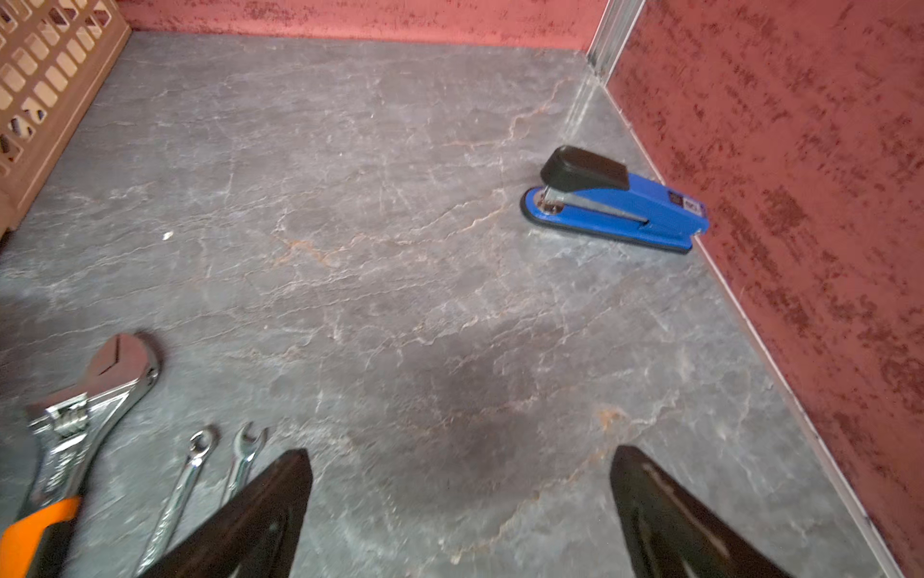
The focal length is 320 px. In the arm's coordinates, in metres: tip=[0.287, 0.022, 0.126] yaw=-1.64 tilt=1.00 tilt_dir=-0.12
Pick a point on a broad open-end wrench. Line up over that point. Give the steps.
Broad open-end wrench: pixel (248, 446)
Going straight down, the gripper lands at: (443, 480)
Error right in the picture ≈ -0.115 m
Error up in the picture ≈ 0.015 m
Picture right, in the arm's axes = (cos(yaw), sin(yaw)) = (cos(-1.64), sin(-1.64)) = (-0.069, -0.998)
Picture up, in the arm's axes = (-sin(yaw), cos(yaw)) = (0.998, -0.069)
Move = error right × picture right + error up × picture up = -0.115 × (-0.069, -0.998) + 0.015 × (0.998, -0.069) = (0.023, 0.114) m
Target = tip + move = (0.287, 0.022) + (0.023, 0.114) = (0.310, 0.136) m
Distance to move = √(0.023² + 0.114²) = 0.116 m
Lined up already (within 0.02 m)? 0.116 ≥ 0.02, so no
